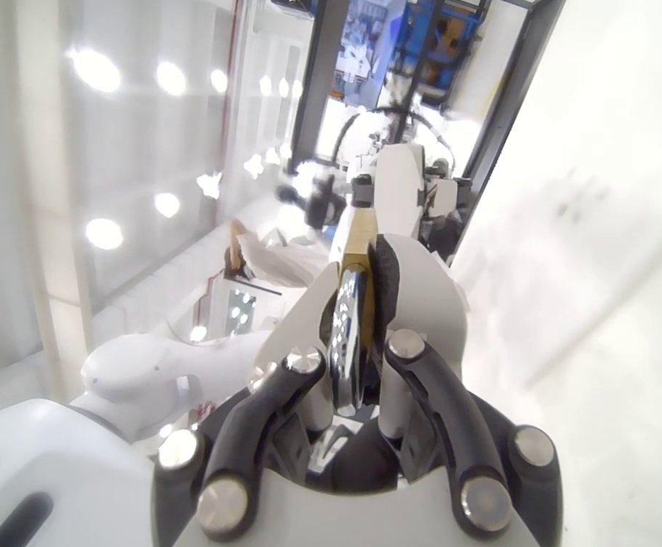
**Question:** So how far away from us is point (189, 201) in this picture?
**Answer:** 522.3 centimeters

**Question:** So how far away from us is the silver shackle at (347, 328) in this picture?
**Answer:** 9.8 centimeters

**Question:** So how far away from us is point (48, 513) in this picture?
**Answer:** 27.6 centimeters

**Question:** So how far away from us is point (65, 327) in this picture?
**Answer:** 407.4 centimeters

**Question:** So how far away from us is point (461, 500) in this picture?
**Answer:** 5.7 centimeters

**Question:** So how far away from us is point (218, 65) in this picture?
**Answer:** 482.9 centimeters

